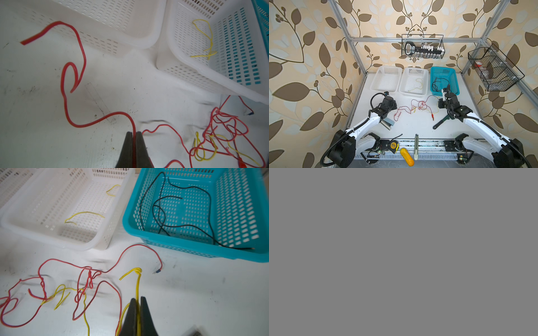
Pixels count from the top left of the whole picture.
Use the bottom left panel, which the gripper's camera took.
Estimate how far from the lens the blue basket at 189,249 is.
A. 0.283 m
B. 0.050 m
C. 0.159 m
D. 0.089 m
C
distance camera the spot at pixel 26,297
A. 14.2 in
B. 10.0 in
B
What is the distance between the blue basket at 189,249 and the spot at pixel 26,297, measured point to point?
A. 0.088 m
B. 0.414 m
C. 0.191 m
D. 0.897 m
B
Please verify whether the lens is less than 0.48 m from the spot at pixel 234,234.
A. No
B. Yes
B
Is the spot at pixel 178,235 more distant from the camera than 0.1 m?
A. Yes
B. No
A
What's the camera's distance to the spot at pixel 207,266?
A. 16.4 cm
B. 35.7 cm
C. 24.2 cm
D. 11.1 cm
C
